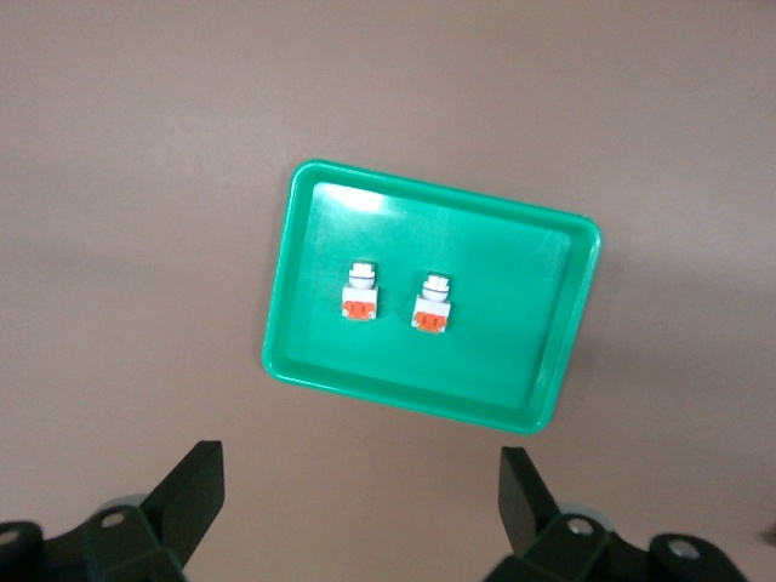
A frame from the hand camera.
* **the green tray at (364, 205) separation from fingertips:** 396 millimetres
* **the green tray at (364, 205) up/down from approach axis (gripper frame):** 131 millimetres up
